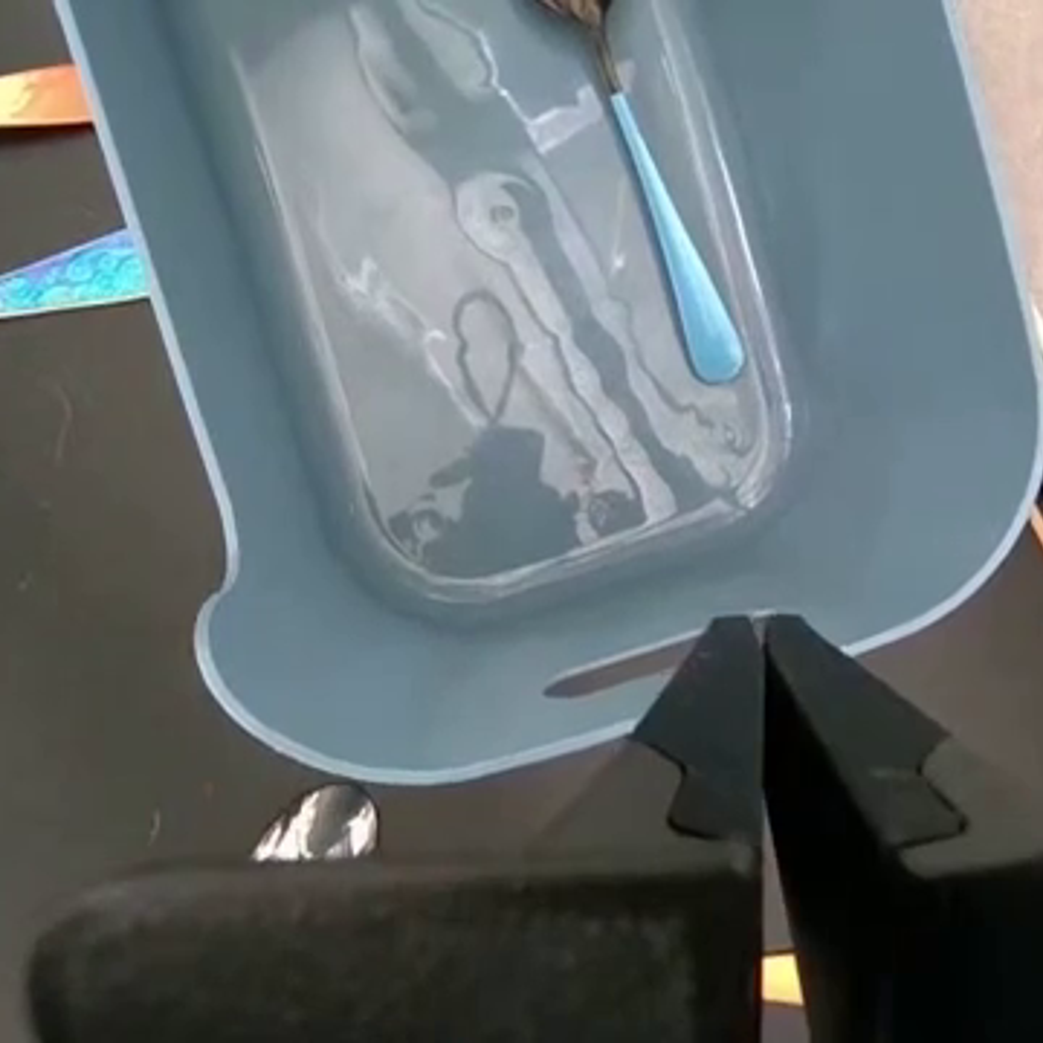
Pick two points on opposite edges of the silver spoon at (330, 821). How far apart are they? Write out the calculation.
Actual span ≈ 3.2 cm
Edges: (275, 824), (379, 819)
Apparent span = √((379 − 275)² + (824 − 819)²) = 104 px
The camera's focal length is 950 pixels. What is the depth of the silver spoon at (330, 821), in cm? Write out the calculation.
Distance = focal length × actual span ÷ apparent span = 950 × 3.2 ÷ 104 = 29.2 cm
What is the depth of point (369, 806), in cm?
29.9
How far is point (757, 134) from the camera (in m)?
0.30
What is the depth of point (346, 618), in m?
0.26
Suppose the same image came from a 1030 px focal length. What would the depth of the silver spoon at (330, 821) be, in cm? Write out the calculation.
Distance = focal length × actual span ÷ apparent span = 1030 × 3.2 ÷ 104 = 31.7 cm
